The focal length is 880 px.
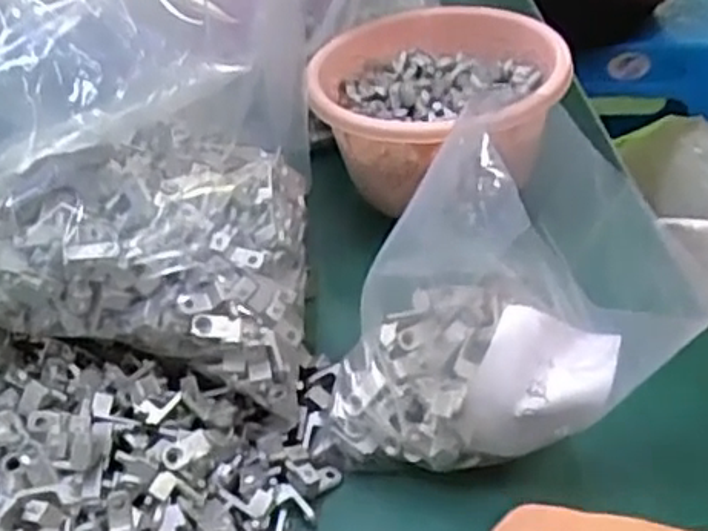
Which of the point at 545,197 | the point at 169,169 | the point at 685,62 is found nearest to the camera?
the point at 545,197

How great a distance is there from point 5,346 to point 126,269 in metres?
0.095

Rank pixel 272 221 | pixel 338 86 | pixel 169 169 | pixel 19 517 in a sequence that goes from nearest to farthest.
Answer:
pixel 19 517 < pixel 272 221 < pixel 169 169 < pixel 338 86

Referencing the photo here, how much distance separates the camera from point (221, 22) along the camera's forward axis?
17.09 inches

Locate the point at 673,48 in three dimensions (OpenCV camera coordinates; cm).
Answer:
(40.2, -27.3, 109.8)

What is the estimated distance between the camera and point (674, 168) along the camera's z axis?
0.747 metres

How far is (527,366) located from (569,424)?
0.028 meters

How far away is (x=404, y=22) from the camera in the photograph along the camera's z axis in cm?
55.2

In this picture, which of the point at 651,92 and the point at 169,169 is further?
the point at 651,92

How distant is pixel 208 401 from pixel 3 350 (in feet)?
0.351

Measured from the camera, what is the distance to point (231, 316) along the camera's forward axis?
1.236 feet

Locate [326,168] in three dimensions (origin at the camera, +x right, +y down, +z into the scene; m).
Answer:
(-0.019, -0.065, 0.588)

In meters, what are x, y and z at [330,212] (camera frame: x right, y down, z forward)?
(-0.015, -0.033, 0.552)

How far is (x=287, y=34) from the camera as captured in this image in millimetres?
520

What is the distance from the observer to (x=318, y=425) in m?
0.405

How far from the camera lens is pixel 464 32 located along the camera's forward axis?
0.545 m

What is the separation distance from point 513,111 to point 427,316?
0.125 m

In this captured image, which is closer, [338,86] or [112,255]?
[112,255]

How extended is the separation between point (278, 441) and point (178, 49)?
0.663 ft

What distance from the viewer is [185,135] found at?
0.492 metres

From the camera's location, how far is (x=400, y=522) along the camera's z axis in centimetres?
37.4

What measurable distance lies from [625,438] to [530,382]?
65mm

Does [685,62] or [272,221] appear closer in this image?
[272,221]
